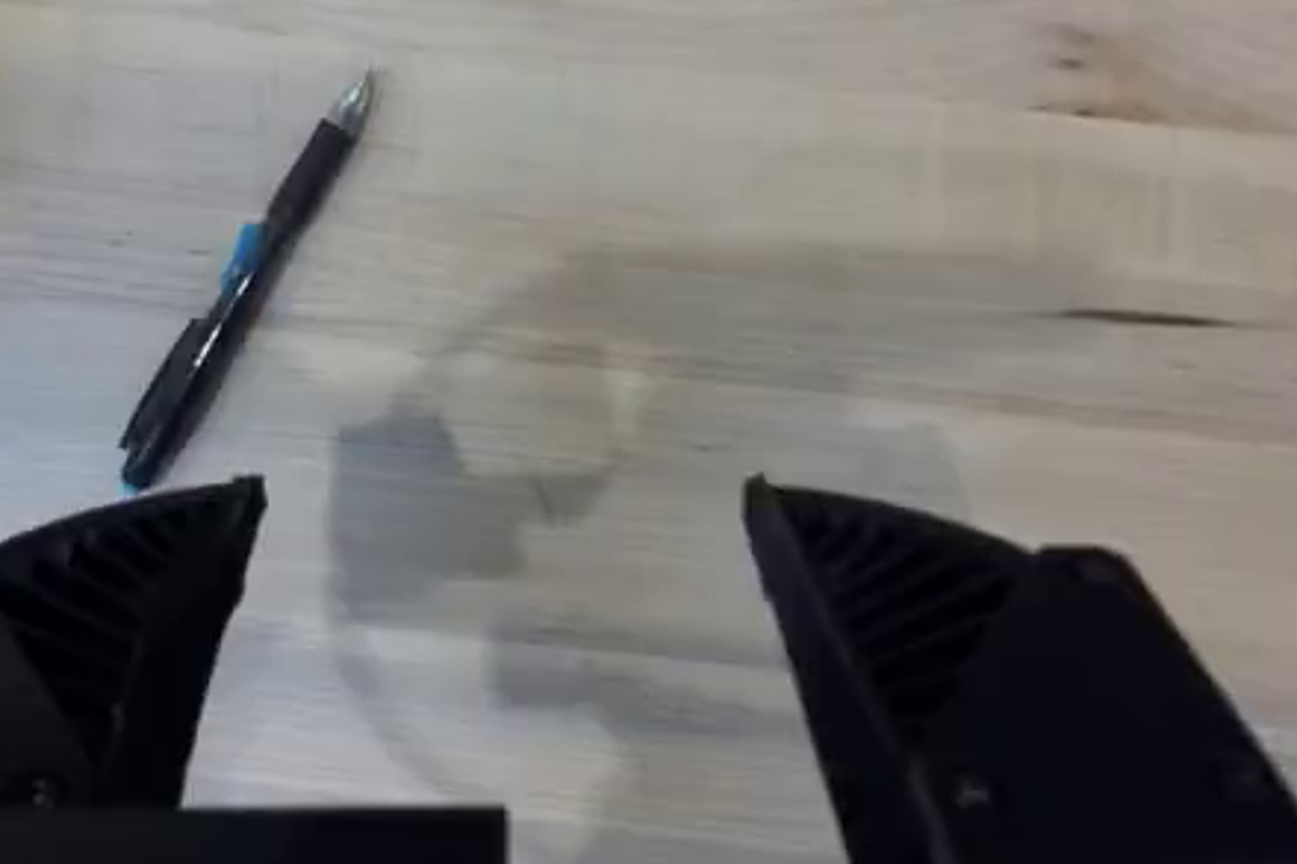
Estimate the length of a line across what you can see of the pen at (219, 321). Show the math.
Real size ~ 14.1 cm
Endpoints: (128, 486), (351, 87)
Size in pixels = sqrt((351 - 128)**2 + (486 - 87)**2) = 457 px
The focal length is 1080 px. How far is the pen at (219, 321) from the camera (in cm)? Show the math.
Depth = focal length * real size / size in pixels = 1080 * 14.1 / 457 = 33.3 cm
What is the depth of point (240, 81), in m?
0.333
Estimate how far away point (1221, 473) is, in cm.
32.9
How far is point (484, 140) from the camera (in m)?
0.331
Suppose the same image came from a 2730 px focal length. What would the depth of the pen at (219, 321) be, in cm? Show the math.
Depth = focal length * real size / size in pixels = 2730 * 14.1 / 457 = 84.2 cm
